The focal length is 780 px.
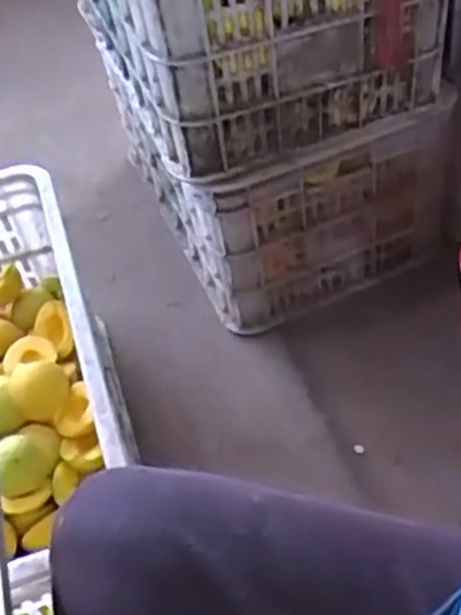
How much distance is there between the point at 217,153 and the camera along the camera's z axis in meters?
0.88

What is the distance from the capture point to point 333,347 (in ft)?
3.48

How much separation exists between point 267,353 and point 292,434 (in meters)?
0.14

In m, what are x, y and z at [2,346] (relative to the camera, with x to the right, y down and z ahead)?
(-0.276, 0.047, 0.981)

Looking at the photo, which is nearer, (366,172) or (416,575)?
(416,575)

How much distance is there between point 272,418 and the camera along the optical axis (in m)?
1.00

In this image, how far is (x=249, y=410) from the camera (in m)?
1.01

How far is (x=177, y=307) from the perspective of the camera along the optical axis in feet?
3.82

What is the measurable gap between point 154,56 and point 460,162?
0.51m

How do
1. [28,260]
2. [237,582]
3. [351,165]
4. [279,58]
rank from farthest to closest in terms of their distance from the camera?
1. [28,260]
2. [351,165]
3. [279,58]
4. [237,582]

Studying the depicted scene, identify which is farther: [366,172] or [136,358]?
[136,358]

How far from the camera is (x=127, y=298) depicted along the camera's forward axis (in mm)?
1163

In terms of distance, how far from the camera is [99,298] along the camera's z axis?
1141 mm

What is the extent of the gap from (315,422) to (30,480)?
348mm

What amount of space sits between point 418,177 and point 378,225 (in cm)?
8.4

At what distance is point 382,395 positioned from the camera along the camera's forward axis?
997 mm

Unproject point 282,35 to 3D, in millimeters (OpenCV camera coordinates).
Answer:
(54, -282, 806)

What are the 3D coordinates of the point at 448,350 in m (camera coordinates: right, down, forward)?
(0.293, 0.058, 1.034)

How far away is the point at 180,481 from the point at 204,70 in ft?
1.69

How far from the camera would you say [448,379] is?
100.8cm

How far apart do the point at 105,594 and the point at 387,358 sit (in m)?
0.71

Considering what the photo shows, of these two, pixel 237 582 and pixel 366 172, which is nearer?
pixel 237 582

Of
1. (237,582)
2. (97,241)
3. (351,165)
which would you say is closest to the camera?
(237,582)
